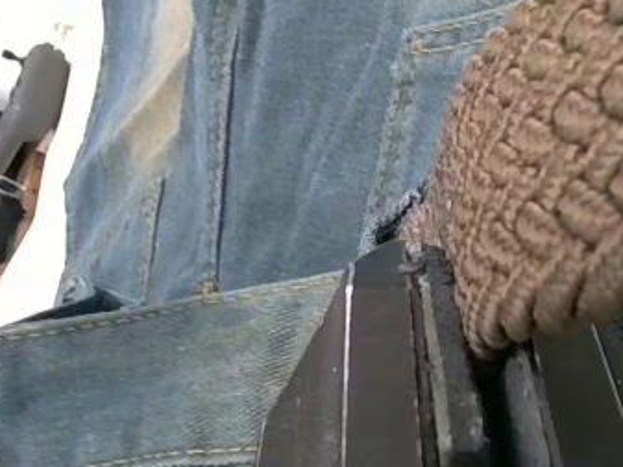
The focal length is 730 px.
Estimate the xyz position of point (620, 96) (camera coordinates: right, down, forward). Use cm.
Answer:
(2.6, -1.1, 5.8)

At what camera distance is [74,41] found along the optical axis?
2.589 ft

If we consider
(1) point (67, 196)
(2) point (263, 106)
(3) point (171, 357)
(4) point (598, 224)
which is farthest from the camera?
(1) point (67, 196)

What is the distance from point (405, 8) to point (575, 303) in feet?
0.501

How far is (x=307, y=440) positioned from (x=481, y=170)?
1.20 inches

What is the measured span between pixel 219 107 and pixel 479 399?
0.221 metres

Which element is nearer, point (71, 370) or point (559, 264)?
point (559, 264)

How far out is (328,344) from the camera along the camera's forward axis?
0.070 meters

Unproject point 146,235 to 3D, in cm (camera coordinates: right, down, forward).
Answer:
(-7.2, 0.1, 33.8)

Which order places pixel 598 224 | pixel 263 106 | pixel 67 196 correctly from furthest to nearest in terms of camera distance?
pixel 67 196
pixel 263 106
pixel 598 224

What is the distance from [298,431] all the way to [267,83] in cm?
19.1

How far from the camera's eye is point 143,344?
6.30 inches

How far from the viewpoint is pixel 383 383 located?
0.063 m

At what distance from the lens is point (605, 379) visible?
0.200 feet

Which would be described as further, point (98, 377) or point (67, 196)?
point (67, 196)

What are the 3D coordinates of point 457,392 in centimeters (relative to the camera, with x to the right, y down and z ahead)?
(1.3, 1.4, 6.1)

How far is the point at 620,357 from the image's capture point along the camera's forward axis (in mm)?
62

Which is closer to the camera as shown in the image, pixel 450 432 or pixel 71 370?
pixel 450 432

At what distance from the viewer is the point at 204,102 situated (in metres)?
0.280

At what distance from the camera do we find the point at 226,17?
280 mm

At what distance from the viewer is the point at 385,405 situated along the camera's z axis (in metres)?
0.062

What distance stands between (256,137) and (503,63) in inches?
6.97

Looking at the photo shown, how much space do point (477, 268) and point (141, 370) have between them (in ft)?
0.355
